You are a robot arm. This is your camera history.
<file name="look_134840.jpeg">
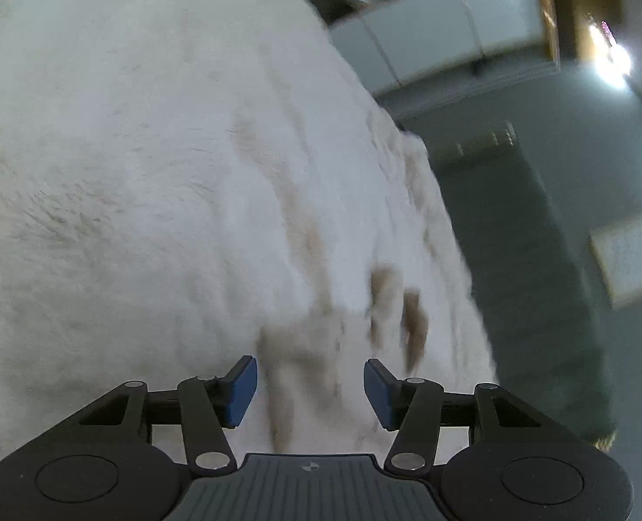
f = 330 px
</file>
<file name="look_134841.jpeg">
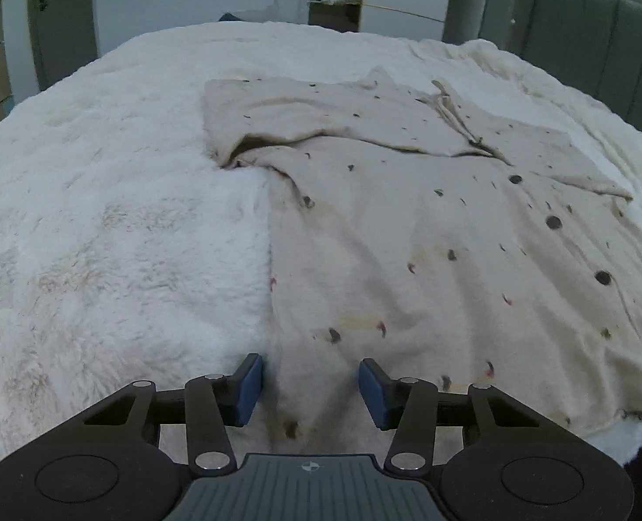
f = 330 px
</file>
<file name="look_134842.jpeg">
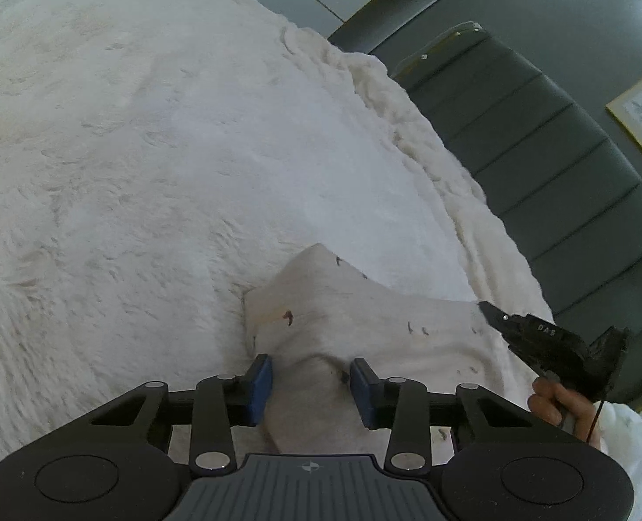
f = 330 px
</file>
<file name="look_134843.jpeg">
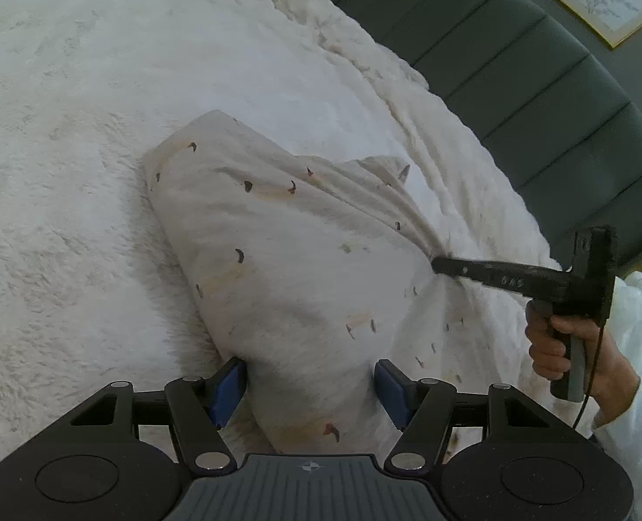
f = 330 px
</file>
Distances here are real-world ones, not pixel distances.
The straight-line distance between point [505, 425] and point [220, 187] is 0.156 m.
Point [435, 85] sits 0.986 m from the camera.
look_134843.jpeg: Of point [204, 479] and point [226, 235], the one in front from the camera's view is point [204, 479].
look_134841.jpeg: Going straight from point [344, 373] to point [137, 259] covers 0.144 m.
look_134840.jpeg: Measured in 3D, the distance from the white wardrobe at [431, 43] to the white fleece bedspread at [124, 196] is 1.990 m.
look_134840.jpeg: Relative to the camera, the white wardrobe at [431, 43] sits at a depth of 1.519 m.
